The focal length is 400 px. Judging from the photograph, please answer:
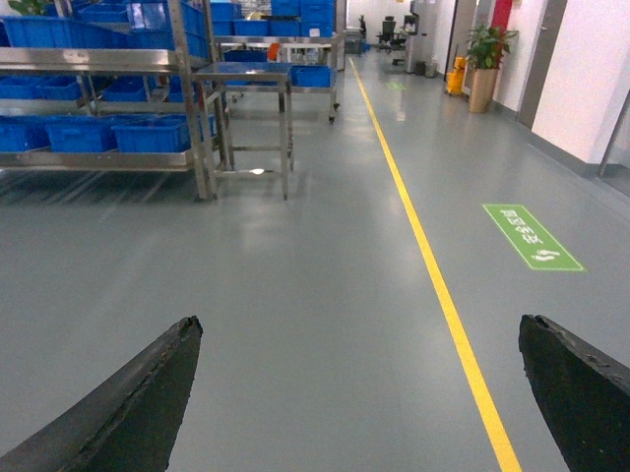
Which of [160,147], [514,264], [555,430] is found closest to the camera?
[555,430]

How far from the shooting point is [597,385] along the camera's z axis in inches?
3.00

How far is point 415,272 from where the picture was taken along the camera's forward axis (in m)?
1.88

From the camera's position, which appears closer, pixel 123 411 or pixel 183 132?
pixel 123 411

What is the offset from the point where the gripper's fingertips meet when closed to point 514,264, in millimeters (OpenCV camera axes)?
(951, 71, 1858)

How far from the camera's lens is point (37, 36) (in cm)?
202.3

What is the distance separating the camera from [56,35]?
2020 mm

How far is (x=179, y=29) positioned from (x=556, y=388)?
2423 millimetres

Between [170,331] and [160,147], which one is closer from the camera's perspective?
[170,331]

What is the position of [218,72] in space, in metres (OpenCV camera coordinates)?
(-0.587, -0.989, 2.249)

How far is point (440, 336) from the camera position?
1.51m

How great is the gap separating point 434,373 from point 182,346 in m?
1.40

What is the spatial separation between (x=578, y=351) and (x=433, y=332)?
60.01 inches

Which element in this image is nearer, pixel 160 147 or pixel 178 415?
pixel 178 415

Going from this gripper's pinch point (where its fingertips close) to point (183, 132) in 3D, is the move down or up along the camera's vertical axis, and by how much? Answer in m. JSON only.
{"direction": "up", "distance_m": 0.709}

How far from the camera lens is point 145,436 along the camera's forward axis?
0.245ft

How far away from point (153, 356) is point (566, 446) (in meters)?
0.09

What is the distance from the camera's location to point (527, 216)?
2434 millimetres

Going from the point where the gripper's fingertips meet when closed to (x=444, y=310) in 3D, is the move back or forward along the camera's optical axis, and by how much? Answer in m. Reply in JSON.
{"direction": "forward", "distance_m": 1.540}

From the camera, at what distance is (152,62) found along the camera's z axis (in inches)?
79.40

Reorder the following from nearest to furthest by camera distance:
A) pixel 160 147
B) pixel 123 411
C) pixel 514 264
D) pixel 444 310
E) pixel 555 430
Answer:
1. pixel 123 411
2. pixel 555 430
3. pixel 444 310
4. pixel 514 264
5. pixel 160 147

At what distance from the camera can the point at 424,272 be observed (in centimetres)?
187.6

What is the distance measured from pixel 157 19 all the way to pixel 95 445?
2.85 metres

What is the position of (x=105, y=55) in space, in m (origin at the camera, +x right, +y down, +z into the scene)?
(-1.092, -0.966, 2.000)

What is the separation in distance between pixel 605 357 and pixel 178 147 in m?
2.50

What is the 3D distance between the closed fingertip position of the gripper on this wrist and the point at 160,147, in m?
2.43

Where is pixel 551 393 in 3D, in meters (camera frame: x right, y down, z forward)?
(0.052, 0.033, 0.088)
